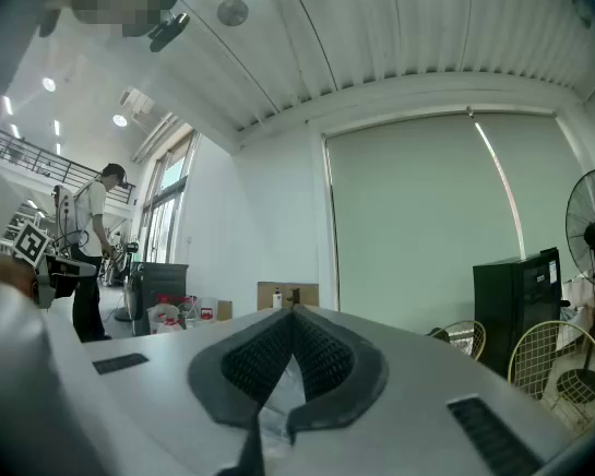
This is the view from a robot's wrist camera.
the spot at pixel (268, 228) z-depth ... 166 centimetres
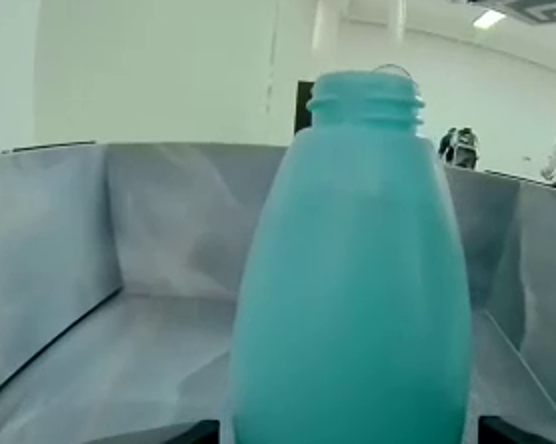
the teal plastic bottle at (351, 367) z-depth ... 6 centimetres
